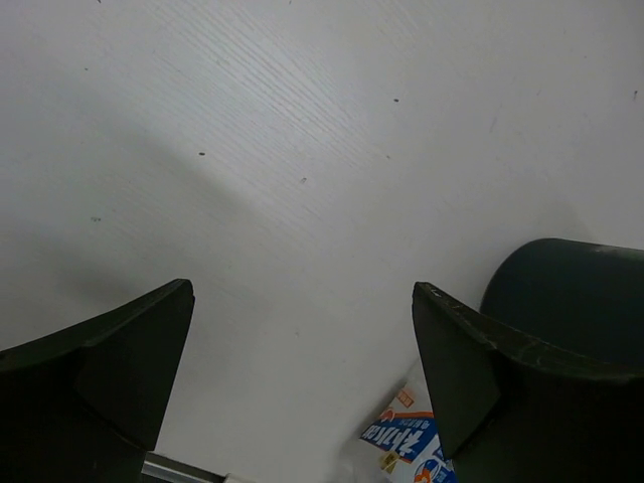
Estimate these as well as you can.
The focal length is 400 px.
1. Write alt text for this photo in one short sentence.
Two dark gripper fingers reach over a pale, speckled surface with a colourful printed package and a dark rounded object near the right finger.
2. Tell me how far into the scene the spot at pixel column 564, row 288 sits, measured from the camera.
The spot at pixel column 564, row 288 sits about 32.6 cm away.
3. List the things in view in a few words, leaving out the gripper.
pale speckled surface, printed plastic package, dark rounded object, metallic strip
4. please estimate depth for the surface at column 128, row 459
Around 10.1 cm.
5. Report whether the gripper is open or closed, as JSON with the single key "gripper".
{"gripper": "open"}
